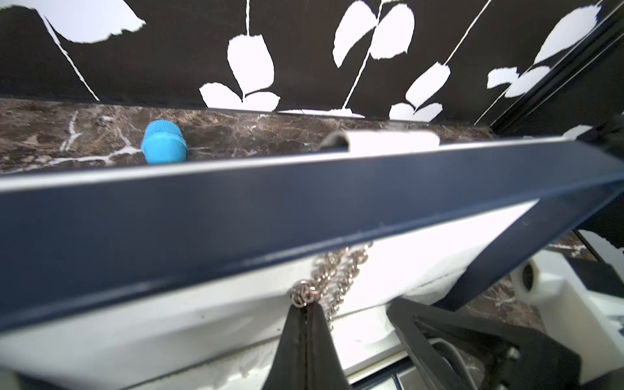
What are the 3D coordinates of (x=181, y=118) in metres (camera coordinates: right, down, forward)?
(-0.196, -0.104, 0.342)

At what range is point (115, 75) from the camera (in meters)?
0.33

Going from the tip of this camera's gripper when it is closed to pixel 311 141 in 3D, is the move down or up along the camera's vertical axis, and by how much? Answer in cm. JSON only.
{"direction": "up", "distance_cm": 12.7}

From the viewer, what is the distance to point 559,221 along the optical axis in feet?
0.38

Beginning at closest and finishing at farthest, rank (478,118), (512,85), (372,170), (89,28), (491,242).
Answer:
(372,170)
(491,242)
(89,28)
(512,85)
(478,118)

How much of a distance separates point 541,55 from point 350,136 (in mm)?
651

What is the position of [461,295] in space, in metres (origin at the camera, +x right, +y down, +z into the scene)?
(0.124, 0.080, 0.174)

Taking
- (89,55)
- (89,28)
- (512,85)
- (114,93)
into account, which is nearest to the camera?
(89,28)

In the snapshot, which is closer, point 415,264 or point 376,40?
point 415,264

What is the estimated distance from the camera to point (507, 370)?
0.345ft

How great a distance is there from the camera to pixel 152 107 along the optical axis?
343mm

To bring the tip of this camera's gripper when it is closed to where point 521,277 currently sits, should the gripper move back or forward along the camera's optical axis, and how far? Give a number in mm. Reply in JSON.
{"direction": "forward", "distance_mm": 65}

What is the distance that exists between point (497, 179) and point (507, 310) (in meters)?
0.35

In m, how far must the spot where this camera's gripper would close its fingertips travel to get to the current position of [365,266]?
0.03

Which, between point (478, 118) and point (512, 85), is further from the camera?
point (478, 118)

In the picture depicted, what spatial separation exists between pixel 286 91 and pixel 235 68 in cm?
9.1

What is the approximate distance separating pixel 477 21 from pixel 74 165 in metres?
0.62

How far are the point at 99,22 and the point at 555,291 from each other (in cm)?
52.0

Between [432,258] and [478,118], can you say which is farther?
[478,118]

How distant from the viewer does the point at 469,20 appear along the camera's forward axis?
35.6 centimetres

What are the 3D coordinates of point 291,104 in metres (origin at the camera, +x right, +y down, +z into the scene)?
(-0.029, -0.152, 0.418)

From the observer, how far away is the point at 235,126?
35.8 cm

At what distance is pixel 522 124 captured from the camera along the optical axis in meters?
0.55

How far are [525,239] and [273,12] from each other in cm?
35.4

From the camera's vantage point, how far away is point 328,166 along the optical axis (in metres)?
0.06

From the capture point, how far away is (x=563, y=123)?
488mm

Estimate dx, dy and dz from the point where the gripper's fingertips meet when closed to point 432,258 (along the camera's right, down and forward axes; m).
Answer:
(0.072, -0.013, 0.031)
